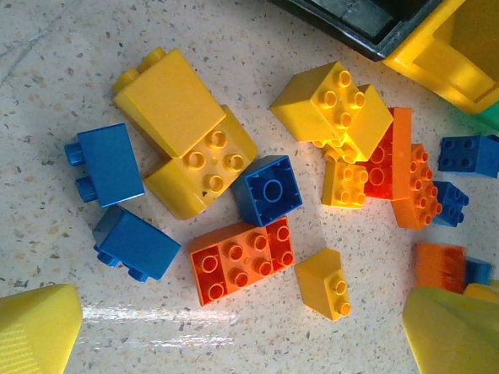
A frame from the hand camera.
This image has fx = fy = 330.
[INFO] sideways offset of the yellow lego at [319, 274] from fingertips: right 2.0 inches
[INFO] gripper nearer the blue lego at [104, 149] vs the blue brick at [265, 190]: the blue lego
[INFO] the yellow lego at [319, 274] along-axis distance ahead of gripper: 3.7 inches
